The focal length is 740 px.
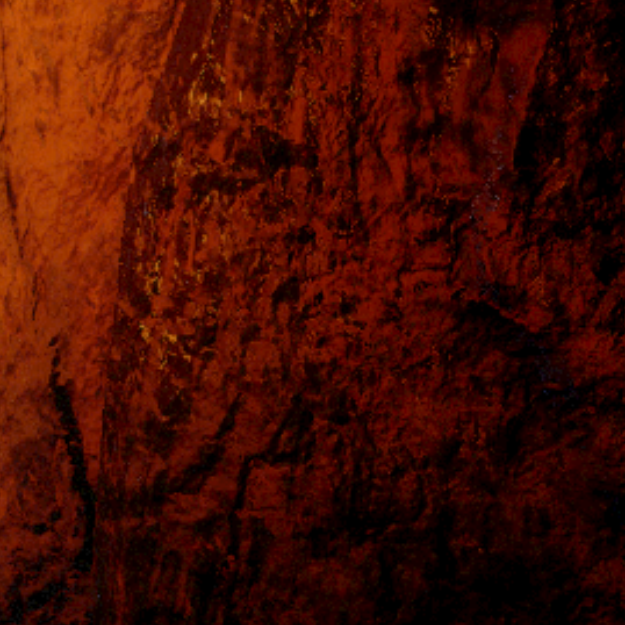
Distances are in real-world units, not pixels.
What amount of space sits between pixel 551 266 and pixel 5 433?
1994 mm

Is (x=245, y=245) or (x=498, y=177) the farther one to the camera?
(x=245, y=245)

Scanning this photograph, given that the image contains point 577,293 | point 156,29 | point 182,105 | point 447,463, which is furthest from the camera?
point 156,29

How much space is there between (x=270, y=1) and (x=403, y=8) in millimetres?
388

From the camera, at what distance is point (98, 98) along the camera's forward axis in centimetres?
223

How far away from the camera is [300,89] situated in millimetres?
1597

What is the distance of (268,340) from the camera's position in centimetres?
172

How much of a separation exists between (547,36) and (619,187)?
0.27 meters

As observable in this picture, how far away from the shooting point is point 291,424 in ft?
5.57

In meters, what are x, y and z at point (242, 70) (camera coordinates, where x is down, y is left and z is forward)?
(-0.54, 0.15, 1.72)

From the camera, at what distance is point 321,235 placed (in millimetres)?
1617

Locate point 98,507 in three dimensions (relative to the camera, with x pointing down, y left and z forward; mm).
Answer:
(585, 627, 2238)

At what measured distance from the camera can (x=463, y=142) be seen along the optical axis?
1338mm

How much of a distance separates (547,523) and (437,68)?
0.87m

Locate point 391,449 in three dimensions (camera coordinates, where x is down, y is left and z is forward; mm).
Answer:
(297, -174, 1576)

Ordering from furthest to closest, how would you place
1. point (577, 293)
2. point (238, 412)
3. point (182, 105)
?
point (182, 105) > point (238, 412) > point (577, 293)

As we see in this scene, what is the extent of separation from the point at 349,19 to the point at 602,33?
522 mm

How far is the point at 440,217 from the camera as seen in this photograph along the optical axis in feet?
4.63

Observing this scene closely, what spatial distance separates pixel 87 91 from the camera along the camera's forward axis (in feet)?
7.42

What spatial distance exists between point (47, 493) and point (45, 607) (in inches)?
16.1

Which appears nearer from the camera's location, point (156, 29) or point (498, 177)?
point (498, 177)

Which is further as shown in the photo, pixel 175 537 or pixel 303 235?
pixel 175 537

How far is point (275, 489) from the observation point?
1.72 m
